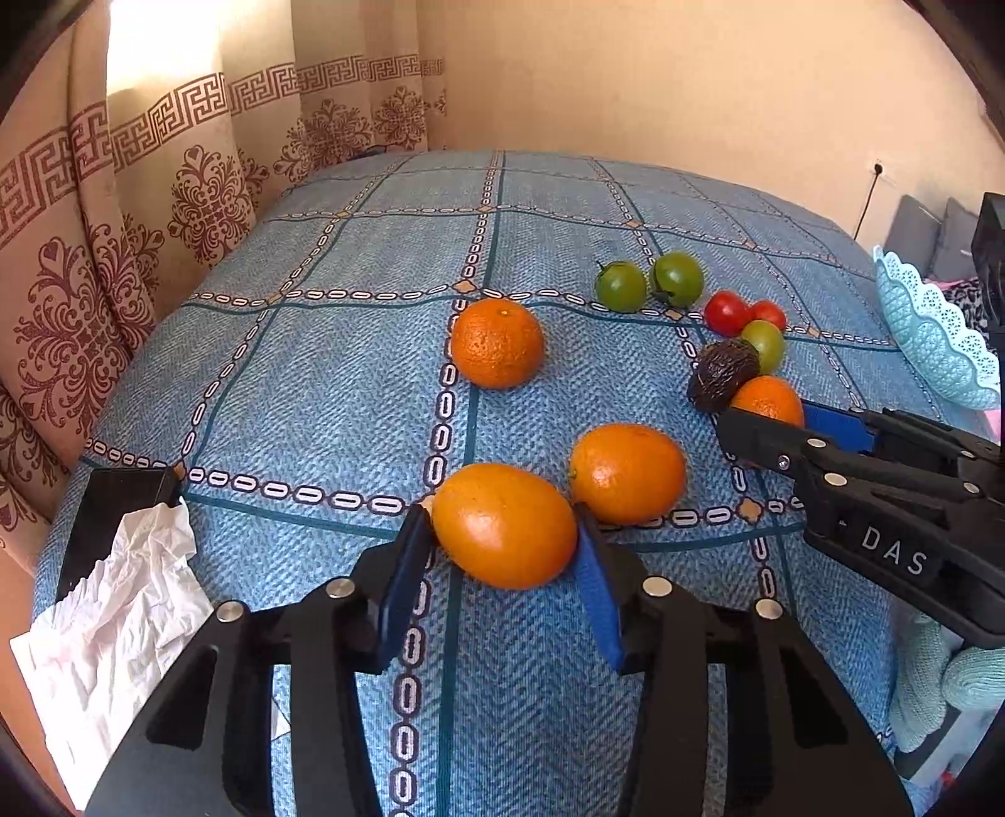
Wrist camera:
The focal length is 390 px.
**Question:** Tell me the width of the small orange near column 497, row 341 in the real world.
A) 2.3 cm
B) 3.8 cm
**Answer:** B

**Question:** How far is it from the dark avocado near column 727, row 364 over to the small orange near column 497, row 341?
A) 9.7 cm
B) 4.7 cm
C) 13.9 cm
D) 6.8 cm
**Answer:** A

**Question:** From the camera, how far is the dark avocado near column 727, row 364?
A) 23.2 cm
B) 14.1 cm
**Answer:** B

